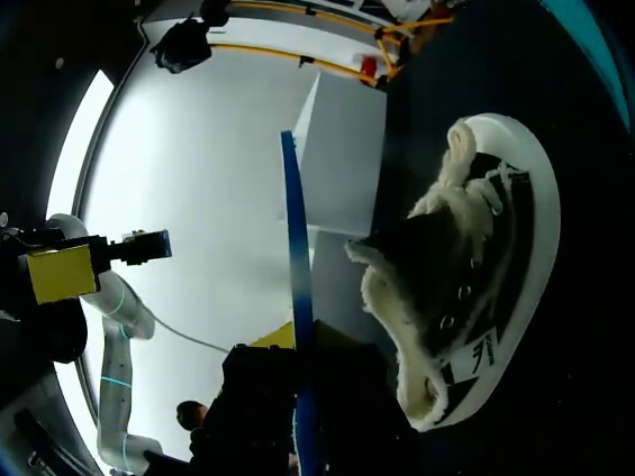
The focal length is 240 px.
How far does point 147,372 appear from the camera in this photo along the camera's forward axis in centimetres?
127.4

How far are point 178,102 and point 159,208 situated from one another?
859 millimetres

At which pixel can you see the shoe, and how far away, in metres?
(486, 276), 0.104 metres

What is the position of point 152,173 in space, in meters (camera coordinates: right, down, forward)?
(-1.171, -0.465, 1.353)

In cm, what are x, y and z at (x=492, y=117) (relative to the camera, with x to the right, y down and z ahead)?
(12.6, -8.5, 11.8)

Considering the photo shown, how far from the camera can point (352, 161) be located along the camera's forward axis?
15.28 inches

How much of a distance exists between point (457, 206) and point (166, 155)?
180.6cm

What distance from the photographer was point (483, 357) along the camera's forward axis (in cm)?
10.4

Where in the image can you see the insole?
(292, 230)

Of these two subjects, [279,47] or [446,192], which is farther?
[279,47]

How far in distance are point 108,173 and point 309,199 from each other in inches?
73.46

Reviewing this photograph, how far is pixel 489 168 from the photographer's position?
114 mm

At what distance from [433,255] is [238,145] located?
166.9cm

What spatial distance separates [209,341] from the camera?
4.655ft

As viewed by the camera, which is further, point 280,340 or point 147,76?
point 147,76

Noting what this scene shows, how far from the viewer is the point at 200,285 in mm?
1428

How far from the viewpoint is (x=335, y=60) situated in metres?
1.820

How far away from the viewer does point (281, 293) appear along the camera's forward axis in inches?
61.91

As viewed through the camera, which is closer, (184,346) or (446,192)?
(446,192)
